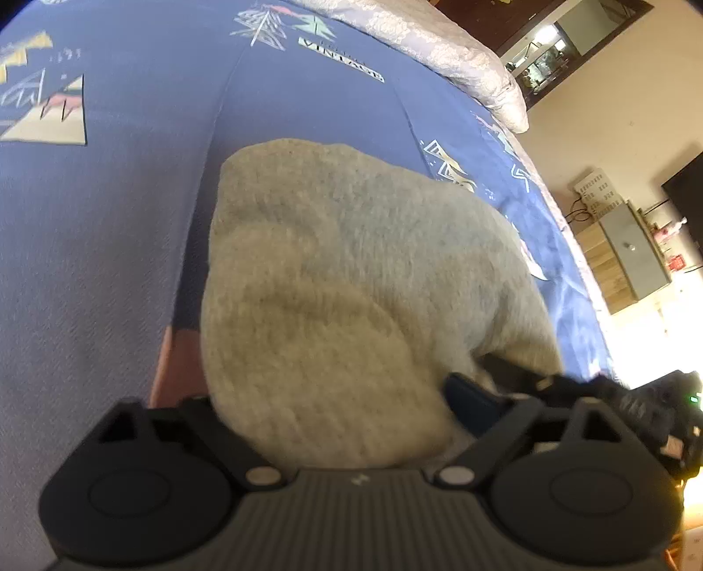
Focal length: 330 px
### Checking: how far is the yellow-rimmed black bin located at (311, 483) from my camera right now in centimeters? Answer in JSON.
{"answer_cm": null}

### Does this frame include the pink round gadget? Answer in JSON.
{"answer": false}

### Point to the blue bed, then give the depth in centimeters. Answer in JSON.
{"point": [110, 245], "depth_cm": 13.3}

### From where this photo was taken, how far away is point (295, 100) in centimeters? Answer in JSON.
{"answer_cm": 28.8}

